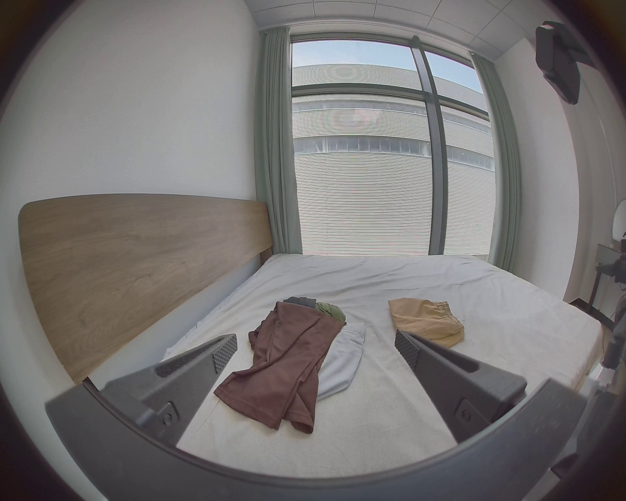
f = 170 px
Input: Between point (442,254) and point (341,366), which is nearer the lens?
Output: It looks like point (341,366) is nearer.
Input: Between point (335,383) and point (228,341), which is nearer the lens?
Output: It looks like point (228,341) is nearer.
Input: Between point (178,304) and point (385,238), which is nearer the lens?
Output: It looks like point (178,304) is nearer.
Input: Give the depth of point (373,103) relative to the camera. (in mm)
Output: Somewhere near 1265 mm.
